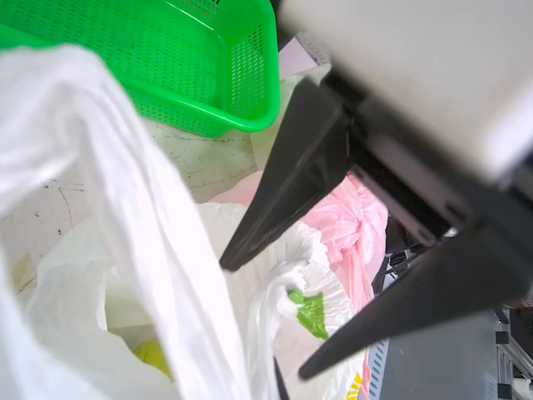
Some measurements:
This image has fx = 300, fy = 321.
- If the gripper were to line up with the pink bag at pixel x=350, y=216, would it shift left or right?
- Right.
- From the tips of the fingers, how far forward along the approach axis is the pink bag at pixel x=350, y=216? In centimeters, please.
- 17cm.
